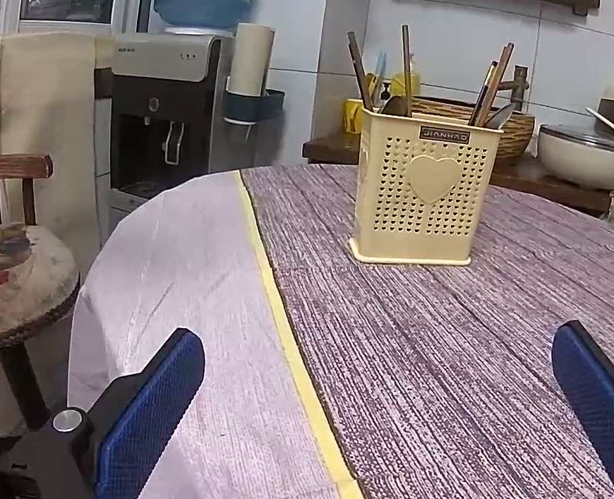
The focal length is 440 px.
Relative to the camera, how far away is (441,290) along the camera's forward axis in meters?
0.403

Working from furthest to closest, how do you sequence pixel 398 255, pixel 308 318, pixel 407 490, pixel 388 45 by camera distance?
pixel 388 45 > pixel 398 255 > pixel 308 318 > pixel 407 490

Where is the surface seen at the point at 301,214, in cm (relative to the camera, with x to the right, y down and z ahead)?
(-0.8, -4.5, 56.3)

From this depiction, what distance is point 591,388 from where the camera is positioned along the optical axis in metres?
0.079

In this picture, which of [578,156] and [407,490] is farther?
[578,156]

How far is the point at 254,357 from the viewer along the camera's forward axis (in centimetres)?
29.5

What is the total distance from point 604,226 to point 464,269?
0.393 m

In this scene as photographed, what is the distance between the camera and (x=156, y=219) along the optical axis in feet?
1.650

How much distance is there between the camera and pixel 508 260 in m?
0.473

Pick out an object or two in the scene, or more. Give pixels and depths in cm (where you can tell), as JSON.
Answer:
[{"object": "round table", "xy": [447, 366], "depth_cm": 29.4}, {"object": "water dispenser", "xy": [164, 112]}, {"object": "cream perforated utensil holder", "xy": [423, 193], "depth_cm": 42.1}]

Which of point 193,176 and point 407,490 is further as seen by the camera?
point 193,176

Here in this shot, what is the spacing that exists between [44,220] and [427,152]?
924 mm

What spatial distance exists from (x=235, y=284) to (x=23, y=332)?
332 mm

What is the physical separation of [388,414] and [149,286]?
230mm

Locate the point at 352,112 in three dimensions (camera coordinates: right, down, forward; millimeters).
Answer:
(136, -423, 1289)

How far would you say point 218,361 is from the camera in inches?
11.26

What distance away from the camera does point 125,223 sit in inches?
18.97

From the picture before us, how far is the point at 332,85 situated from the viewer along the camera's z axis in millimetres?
1182
